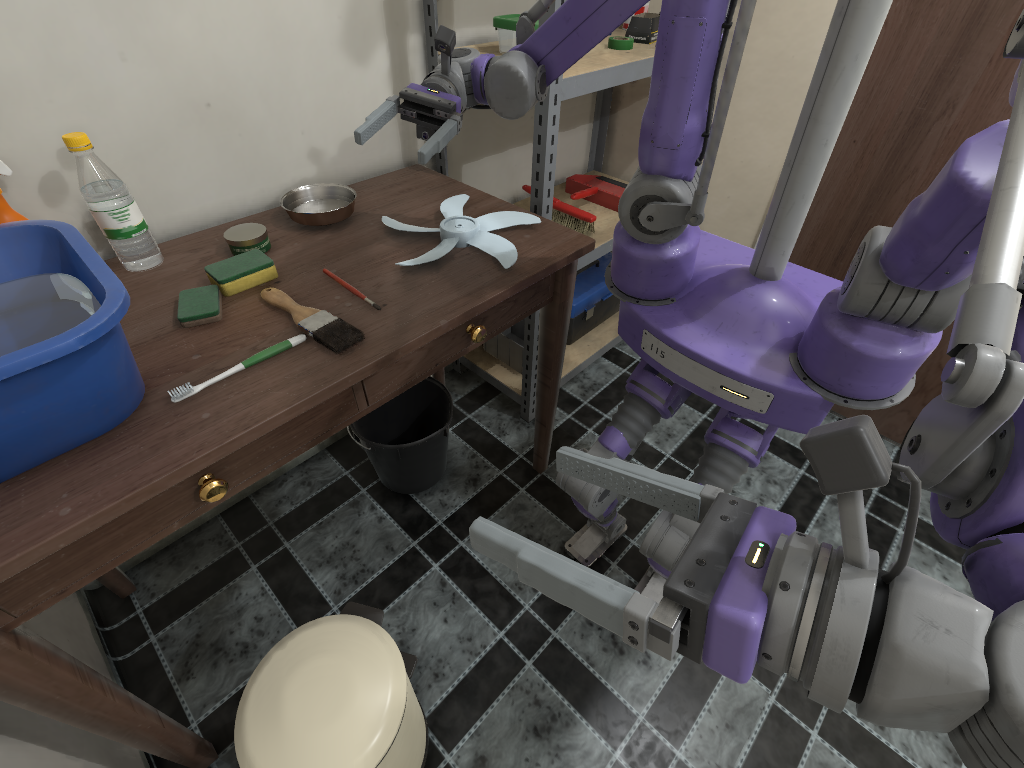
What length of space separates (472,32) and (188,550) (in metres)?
1.51

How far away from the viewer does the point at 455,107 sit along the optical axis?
0.70 metres

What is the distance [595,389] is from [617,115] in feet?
3.17

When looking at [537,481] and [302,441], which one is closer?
[302,441]

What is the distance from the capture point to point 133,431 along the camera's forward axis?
599mm

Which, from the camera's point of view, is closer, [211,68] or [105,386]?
[105,386]

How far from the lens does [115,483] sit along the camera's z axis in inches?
21.41

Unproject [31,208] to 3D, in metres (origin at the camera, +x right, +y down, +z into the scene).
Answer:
(-0.778, -0.284, 0.792)

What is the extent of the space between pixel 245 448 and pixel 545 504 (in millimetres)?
918

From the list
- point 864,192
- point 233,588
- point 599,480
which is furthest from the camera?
point 864,192

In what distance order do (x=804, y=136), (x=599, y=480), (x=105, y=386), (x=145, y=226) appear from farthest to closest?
(x=145, y=226) → (x=804, y=136) → (x=105, y=386) → (x=599, y=480)

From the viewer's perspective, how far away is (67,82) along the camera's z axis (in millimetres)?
752

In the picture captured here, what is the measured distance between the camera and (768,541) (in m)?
0.24

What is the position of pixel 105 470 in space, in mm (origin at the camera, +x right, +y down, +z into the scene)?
(-463, 98, 556)

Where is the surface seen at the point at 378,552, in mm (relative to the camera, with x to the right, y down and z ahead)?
(-354, 447, 1296)

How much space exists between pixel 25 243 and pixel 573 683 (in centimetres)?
124.6

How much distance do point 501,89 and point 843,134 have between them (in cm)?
109.0

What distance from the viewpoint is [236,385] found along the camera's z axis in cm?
66.0

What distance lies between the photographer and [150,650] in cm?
111.4

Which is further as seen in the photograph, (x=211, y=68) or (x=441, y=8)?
(x=441, y=8)

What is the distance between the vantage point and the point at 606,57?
3.710 ft

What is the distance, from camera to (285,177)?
105.4 cm

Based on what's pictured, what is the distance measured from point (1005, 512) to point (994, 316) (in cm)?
8.2
